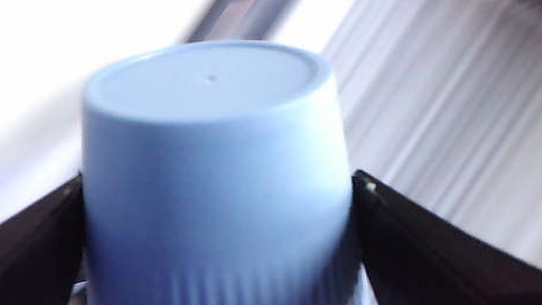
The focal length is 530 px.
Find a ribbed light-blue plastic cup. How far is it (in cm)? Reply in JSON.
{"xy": [214, 187], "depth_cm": 9.7}
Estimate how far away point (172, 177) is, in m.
0.097
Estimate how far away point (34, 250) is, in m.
0.099
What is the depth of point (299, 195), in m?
0.102
